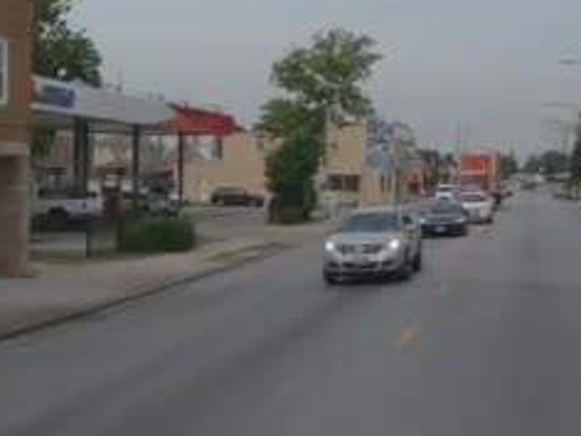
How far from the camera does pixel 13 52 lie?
3034 cm

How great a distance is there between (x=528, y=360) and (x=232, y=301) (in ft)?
34.6

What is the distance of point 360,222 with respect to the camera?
3197 cm

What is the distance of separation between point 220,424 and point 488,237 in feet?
133

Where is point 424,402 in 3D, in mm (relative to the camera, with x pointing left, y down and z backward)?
(-1228, 1689, -13431)

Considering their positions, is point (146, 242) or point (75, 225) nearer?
point (146, 242)

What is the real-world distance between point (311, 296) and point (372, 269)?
3258 mm

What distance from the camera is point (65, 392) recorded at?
14.9 metres

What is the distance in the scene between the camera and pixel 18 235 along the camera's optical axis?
3113 centimetres

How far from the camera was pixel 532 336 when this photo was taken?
19.5 m

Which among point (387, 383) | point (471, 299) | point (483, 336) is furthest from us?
point (471, 299)

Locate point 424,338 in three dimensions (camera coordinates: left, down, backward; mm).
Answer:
(-1763, 1587, -19268)

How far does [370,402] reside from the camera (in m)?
13.5

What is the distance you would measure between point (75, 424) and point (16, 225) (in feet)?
61.6

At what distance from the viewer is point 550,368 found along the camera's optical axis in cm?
1603

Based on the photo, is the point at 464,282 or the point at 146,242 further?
the point at 146,242

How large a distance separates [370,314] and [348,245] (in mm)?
7273

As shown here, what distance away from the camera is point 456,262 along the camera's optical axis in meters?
37.2

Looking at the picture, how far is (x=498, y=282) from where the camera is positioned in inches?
1183

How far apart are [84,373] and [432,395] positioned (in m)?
4.41

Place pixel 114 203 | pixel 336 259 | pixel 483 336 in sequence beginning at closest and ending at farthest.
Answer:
pixel 483 336 < pixel 336 259 < pixel 114 203

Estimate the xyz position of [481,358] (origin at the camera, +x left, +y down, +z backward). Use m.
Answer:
(-2.21, 1.63, -16.98)

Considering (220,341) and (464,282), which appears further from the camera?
(464,282)
